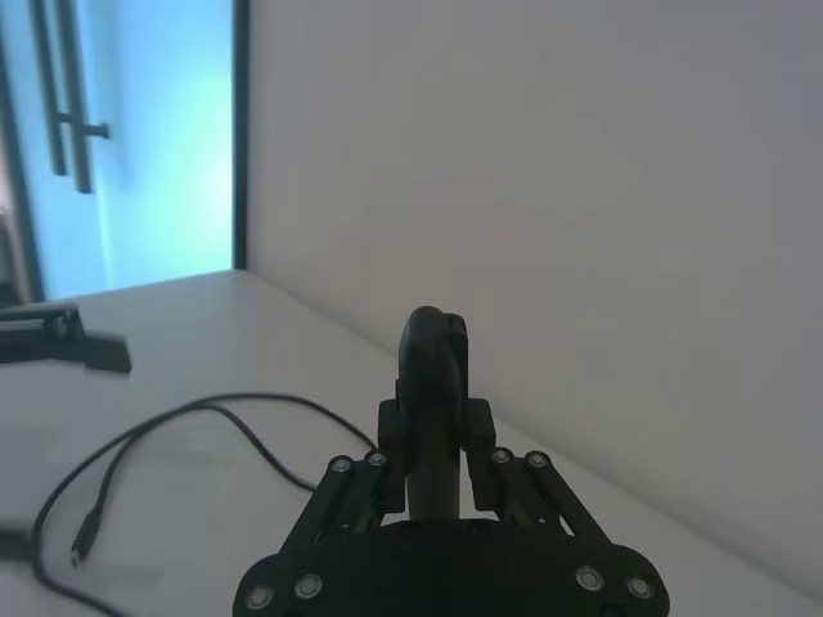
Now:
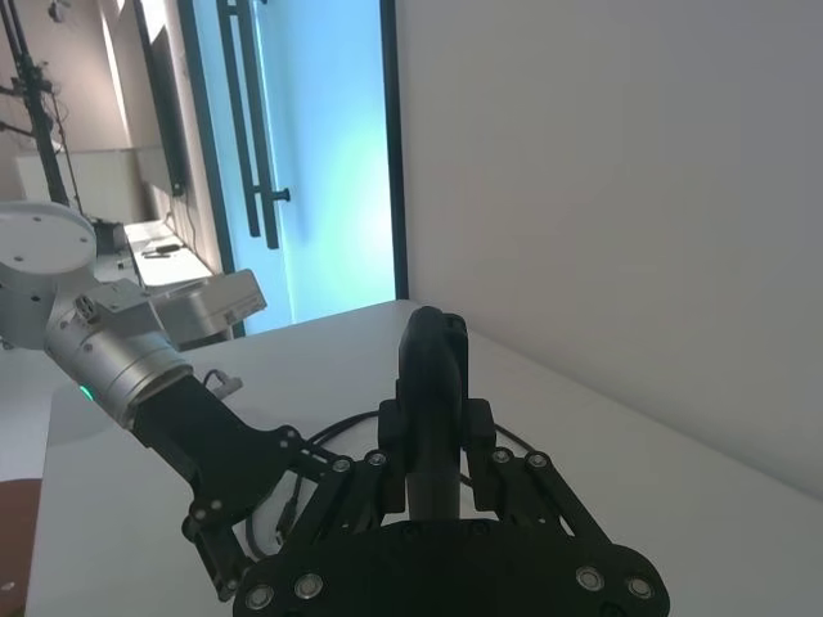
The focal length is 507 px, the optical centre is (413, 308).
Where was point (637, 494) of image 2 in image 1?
hidden
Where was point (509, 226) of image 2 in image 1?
[361, 203]
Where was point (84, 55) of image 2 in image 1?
out of view
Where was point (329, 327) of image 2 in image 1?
[160, 293]
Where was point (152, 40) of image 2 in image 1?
out of view
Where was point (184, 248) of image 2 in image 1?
out of view
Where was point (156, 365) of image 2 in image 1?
out of view
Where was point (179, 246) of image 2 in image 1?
out of view
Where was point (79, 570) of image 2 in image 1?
out of view
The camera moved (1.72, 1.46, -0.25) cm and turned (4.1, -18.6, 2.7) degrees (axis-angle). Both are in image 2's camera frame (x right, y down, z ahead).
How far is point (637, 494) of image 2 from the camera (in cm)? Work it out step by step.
In image 1: hidden, so can't triangulate
Depth by eye ~ 41.9 cm
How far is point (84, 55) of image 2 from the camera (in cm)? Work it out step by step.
In image 1: out of view, so can't triangulate
Depth by eye ~ 333.5 cm
